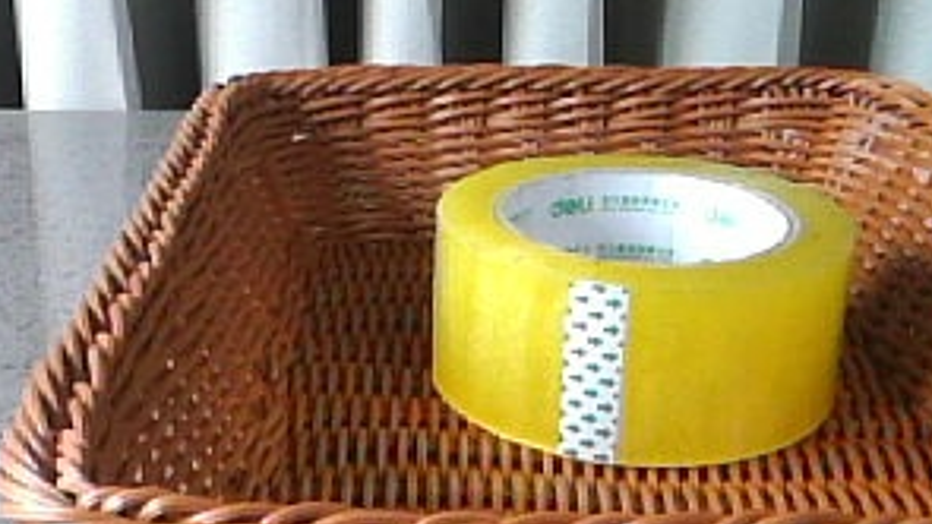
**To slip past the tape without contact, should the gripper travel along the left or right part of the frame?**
Left.

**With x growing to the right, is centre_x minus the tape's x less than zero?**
Yes.

